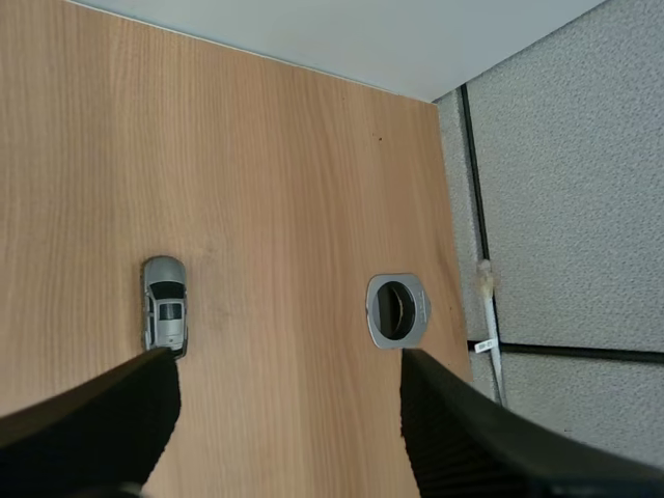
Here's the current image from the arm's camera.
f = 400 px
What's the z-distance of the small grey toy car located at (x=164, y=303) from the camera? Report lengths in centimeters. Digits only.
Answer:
25.0
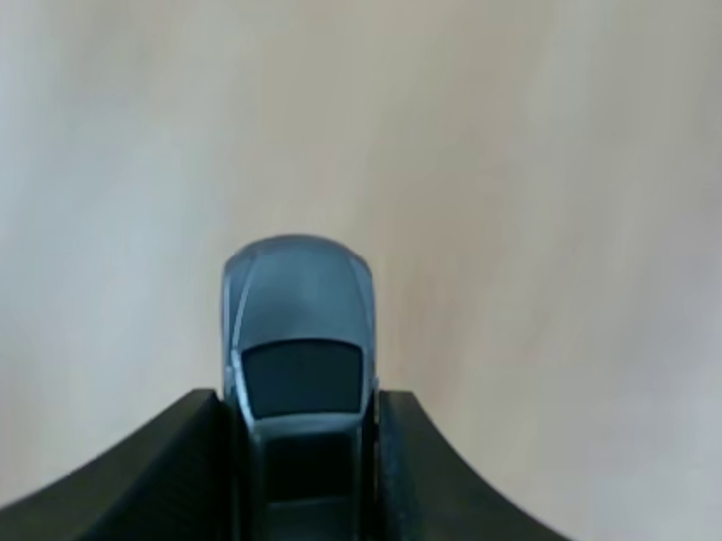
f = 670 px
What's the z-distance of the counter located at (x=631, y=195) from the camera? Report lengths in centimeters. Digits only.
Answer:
24.1
